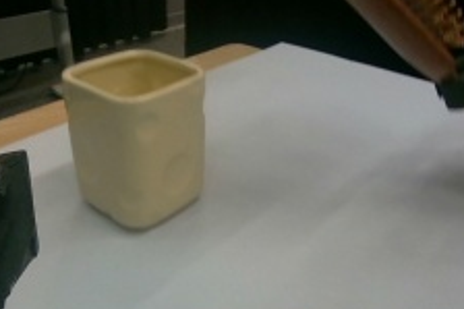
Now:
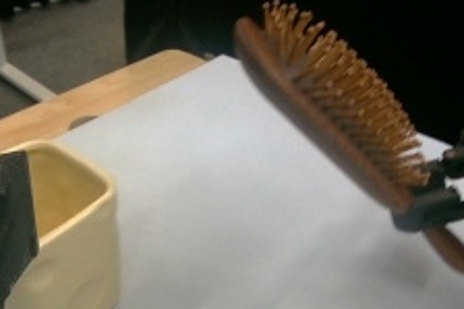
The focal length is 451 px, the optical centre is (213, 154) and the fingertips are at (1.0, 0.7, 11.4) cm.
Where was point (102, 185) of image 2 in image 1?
[192, 69]
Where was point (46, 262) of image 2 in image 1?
[149, 115]
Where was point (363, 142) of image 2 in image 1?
out of view
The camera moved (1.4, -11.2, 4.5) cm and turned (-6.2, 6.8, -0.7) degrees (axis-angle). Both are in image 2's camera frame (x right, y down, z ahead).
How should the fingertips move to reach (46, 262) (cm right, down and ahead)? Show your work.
Match in image 1: (149, 115)
Lens distortion: small
Corrected for the turn = (149, 115) rotated by (6.2, -6.8, 0.7) degrees = (92, 62)
Parallax in y = 62 - 262 = -200 px
Pixels from centre = 62 - 154 = -92 px
Depth = (focal length × move down - pixels from centre × move ahead) / parallax = (451 × (-11.2) - (-92) × 4.5) / (-200) = (-5051.2 - (-414)) / (-200) = -4637.2 / (-200) = 23.2 cm
Right of the camera = (x - centre x) × depth / focal length = (46 - 213) × 23.2 / 451 = -8.6 cm
Down from the camera = (y - centre y) × depth / focal length = (262 - 154) × 23.2 / 451 = 5.6 cm
Offset = (right, down, depth) - fingertips = (-8.6, 5.6, 23.2) - (1.0, 0.7, 11.4) = (-9.6, 4.9, 11.8) cm
Between the fingers? no
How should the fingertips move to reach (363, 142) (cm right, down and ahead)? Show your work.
Match in image 1: out of view, so can't triangulate
Depth by eye ≈ 21.9 cm
Right of the camera = (x - centre x) × depth / focal length = (363 - 213) × 21.9 / 451 = 7.3 cm
Down from the camera = (y - centre y) × depth / focal length = (142 - 154) × 21.9 / 451 = -0.6 cm
Offset = (right, down, depth) - fingertips = (7.3, -0.6, 21.9) - (1.0, 0.7, 11.4) = (6.3, -1.3, 10.5) cm
Between the fingers? no
